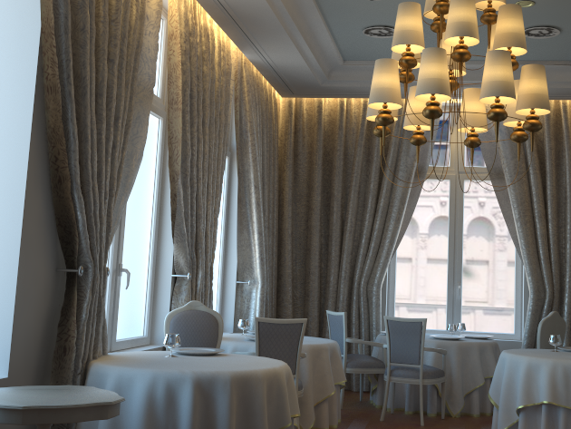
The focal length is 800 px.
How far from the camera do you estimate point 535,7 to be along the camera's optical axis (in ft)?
26.3

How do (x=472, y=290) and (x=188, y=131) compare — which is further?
(x=472, y=290)

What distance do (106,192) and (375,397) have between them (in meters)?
5.13

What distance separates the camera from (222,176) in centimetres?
878

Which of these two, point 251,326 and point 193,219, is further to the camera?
point 251,326

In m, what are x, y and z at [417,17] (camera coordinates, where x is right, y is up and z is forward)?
(1.00, 1.49, 6.00)

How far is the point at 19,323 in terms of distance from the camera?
206 inches

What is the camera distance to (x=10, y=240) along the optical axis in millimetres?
5208

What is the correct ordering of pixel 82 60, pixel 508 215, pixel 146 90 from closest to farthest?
pixel 82 60
pixel 146 90
pixel 508 215

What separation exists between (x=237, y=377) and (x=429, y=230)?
12.9 m

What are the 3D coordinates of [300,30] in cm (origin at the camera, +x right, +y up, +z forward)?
(16, 201, 869)

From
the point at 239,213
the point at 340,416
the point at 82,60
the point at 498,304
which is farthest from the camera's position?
the point at 498,304

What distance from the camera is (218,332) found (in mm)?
7111

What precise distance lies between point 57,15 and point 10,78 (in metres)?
0.51

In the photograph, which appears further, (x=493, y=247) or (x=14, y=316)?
(x=493, y=247)

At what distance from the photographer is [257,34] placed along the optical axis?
28.4 ft

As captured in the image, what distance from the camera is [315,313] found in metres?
11.1

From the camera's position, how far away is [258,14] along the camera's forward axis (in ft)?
26.1

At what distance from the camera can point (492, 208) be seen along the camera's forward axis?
57.5ft

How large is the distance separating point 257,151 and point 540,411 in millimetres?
4503

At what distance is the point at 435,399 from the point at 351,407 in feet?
3.33

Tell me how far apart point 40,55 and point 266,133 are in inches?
212

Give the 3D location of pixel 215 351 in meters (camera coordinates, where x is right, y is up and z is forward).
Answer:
(-0.54, -1.05, 6.29)
